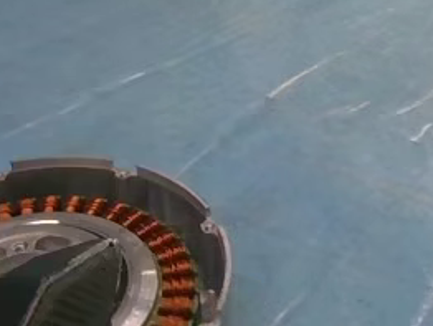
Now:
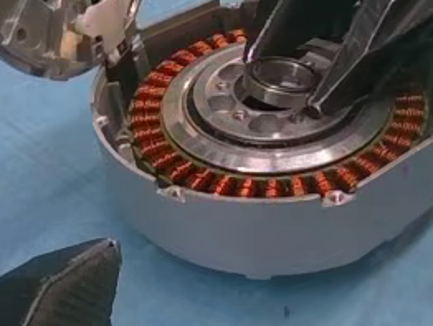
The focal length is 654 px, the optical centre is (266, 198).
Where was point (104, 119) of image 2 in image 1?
out of view
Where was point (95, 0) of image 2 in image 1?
out of view
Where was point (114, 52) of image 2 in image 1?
out of view
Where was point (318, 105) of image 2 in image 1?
hidden
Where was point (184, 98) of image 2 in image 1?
out of view
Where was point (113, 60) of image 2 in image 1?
out of view
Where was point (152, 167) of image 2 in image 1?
out of view
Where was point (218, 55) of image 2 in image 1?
out of view
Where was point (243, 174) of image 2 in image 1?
out of view
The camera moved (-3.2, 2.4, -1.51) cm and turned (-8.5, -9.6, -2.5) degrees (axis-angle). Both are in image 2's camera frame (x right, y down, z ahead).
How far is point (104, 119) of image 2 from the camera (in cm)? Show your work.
In image 1: out of view, so can't triangulate
Estimated depth ≈ 16.3 cm
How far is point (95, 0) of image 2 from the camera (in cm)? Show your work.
In image 1: out of view, so can't triangulate
Estimated depth ≈ 16.9 cm
